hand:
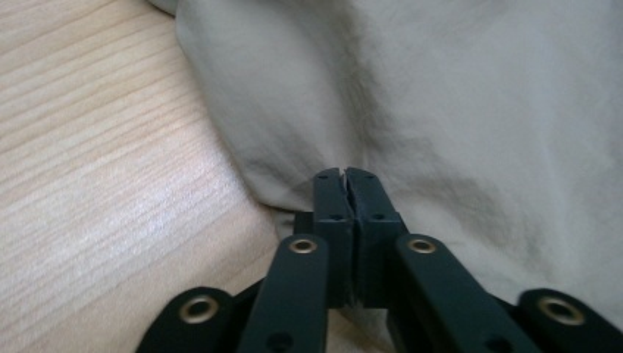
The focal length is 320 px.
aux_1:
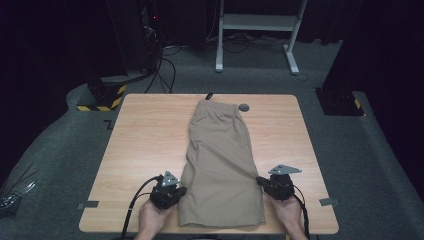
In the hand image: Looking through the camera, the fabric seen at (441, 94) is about 12.7 centimeters away.
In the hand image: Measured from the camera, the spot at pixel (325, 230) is 7.8 centimeters away.
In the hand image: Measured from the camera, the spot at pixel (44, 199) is 10.8 centimeters away.
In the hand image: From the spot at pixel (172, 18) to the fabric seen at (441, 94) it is 12.5 centimeters.
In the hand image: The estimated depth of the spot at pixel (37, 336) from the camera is 9.3 centimeters.
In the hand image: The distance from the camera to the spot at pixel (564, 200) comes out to 12.2 centimeters.
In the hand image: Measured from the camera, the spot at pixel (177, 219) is 11.1 centimeters away.
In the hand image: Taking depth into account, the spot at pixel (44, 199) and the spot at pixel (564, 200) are 19.0 centimeters apart.
